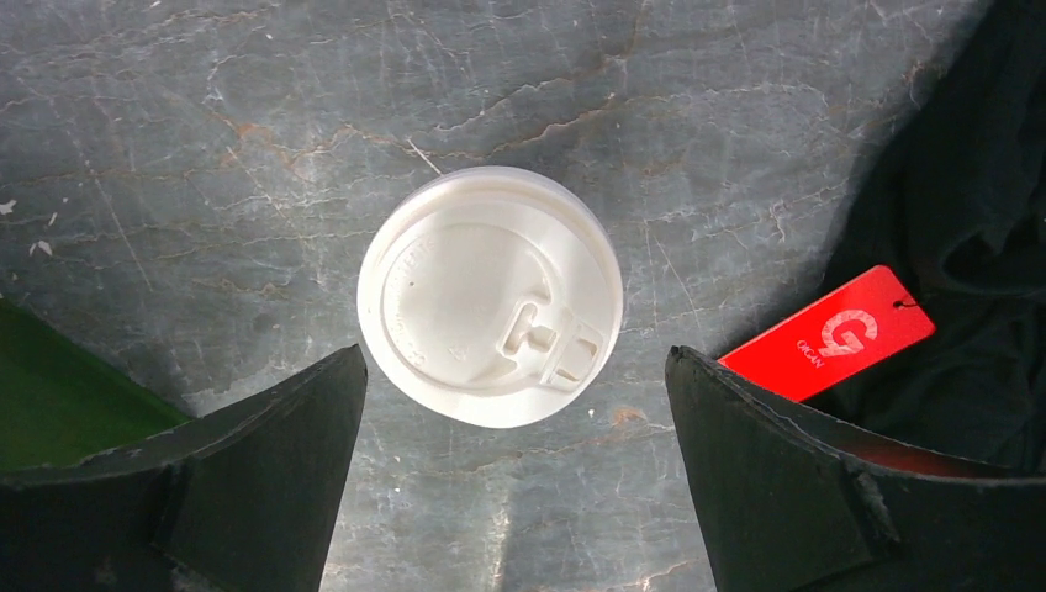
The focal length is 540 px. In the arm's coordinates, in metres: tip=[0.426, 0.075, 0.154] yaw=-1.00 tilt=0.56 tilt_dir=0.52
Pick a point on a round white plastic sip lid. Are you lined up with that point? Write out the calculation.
Round white plastic sip lid: at (491, 295)
Going straight down, the gripper lands at: (512, 324)
Gap right in the image: about -0.007 m
Gap up in the image: about 0.010 m
Image right, in the arm's axes = (cos(yaw), sin(yaw)) = (cos(-1.00), sin(-1.00)) = (0.540, -0.841)
Image up, in the arm's axes = (-sin(yaw), cos(yaw)) = (0.841, 0.540)
Move = gap right * image right + gap up * image up = -0.007 * (0.540, -0.841) + 0.010 * (0.841, 0.540) = (0.005, 0.011) m
Goal = tip + move = (0.426, 0.075) + (0.005, 0.011) = (0.431, 0.086) m
Distance to move = sqrt(0.005^2 + 0.011^2) = 0.012 m
Lined up (within 0.02 m)? 0.012 < 0.02, so yes
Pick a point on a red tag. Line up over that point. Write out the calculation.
Red tag: at (866, 321)
Going straight down, the gripper lands at: (512, 324)
Gap right in the image: about 0.186 m
Gap up in the image: about -0.035 m
Image right, in the arm's axes = (cos(yaw), sin(yaw)) = (cos(-1.00), sin(-1.00)) = (0.540, -0.841)
Image up, in the arm's axes = (-sin(yaw), cos(yaw)) = (0.841, 0.540)
Move = gap right * image right + gap up * image up = 0.186 * (0.540, -0.841) + (-0.035) * (0.841, 0.540) = (0.071, -0.175) m
Goal = tip + move = (0.426, 0.075) + (0.071, -0.175) = (0.497, -0.100) m
Distance to move = sqrt(0.071^2 + (-0.175)^2) = 0.189 m
Lined up to begin with (within 0.02 m)? 0.189 >= 0.02, so no
